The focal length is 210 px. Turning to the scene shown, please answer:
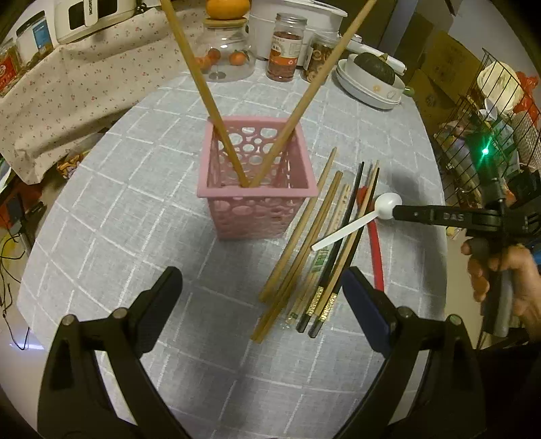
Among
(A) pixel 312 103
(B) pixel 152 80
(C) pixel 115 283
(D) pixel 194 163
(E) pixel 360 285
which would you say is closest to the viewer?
(E) pixel 360 285

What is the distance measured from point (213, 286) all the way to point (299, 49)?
1.367 feet

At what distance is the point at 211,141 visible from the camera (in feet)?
0.475

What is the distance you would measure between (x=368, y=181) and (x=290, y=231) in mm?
149

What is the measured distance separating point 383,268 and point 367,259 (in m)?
0.027

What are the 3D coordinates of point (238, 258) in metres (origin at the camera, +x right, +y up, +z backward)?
(-0.023, -0.047, -0.207)

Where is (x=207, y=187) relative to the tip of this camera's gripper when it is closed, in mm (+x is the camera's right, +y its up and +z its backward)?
(-33, 51, 4)

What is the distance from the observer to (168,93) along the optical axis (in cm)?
31.3

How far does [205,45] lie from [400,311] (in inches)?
17.50

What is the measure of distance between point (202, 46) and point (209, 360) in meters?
0.475

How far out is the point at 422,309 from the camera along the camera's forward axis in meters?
0.198

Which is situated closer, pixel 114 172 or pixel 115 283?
pixel 115 283

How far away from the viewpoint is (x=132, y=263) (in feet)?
0.614

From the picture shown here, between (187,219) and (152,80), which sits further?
(152,80)

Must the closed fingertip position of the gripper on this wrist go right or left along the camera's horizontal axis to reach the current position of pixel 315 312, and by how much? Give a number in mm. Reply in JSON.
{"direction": "right", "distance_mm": 55}

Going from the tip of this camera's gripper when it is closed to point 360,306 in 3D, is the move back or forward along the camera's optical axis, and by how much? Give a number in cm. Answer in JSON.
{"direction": "back", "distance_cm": 4.5}

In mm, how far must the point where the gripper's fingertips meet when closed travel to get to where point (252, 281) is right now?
77

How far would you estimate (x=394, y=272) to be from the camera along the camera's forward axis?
21.8 centimetres

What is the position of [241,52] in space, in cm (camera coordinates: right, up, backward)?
(-3.9, 31.3, -31.6)

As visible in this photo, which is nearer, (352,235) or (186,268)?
(186,268)

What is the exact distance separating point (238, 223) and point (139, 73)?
542 millimetres

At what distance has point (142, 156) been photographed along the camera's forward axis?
0.805ft

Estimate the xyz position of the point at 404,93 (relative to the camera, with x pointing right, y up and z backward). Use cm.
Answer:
(36.0, 30.0, -36.2)

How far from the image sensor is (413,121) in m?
0.390

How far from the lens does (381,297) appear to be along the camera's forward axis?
3.03 inches

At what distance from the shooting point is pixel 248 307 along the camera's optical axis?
18.7 centimetres

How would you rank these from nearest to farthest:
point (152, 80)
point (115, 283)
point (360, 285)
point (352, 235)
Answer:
point (360, 285)
point (115, 283)
point (352, 235)
point (152, 80)
